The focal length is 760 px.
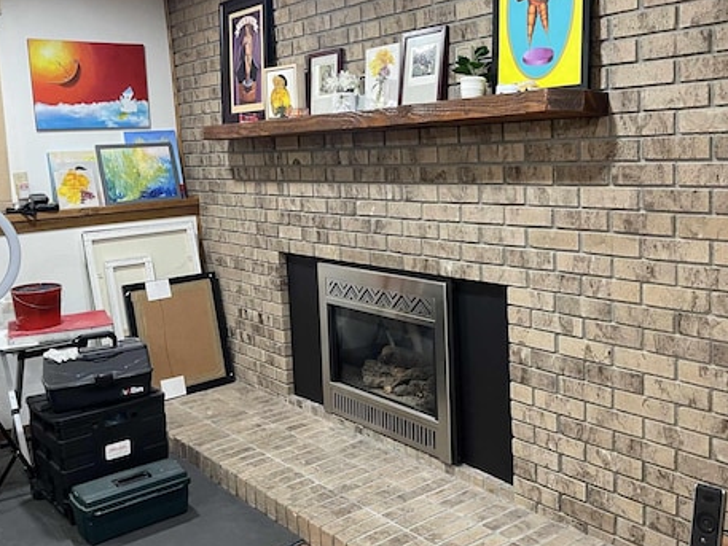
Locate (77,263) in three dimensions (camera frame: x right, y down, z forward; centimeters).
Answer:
(-156, -5, 415)

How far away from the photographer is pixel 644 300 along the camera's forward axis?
226 centimetres

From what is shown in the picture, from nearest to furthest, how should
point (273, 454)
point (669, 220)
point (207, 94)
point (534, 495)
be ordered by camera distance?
1. point (669, 220)
2. point (534, 495)
3. point (273, 454)
4. point (207, 94)

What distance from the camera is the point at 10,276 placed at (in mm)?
3015

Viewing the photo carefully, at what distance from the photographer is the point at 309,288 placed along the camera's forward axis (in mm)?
3755

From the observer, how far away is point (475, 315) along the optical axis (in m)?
2.89

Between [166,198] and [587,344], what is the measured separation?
109 inches

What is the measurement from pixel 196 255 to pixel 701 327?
9.88 ft

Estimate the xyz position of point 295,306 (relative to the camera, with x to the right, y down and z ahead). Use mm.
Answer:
(-348, 168, 3881)

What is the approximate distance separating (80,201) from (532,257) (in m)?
2.65

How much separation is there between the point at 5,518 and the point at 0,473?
19.9 inches

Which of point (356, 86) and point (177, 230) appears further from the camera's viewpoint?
point (177, 230)

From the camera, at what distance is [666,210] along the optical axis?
2154 mm

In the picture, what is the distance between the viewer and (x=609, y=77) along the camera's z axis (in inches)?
88.8

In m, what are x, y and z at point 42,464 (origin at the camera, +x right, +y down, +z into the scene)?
(-1.34, 0.80, 3.23)

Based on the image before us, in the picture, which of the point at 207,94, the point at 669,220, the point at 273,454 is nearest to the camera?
the point at 669,220

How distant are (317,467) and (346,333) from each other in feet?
2.16

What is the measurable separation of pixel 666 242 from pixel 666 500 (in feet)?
2.55

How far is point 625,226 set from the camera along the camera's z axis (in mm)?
2272

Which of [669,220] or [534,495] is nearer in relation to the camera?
[669,220]

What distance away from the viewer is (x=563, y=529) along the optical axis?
260 centimetres

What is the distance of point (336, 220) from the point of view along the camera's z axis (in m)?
3.45

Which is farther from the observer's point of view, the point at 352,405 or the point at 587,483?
the point at 352,405
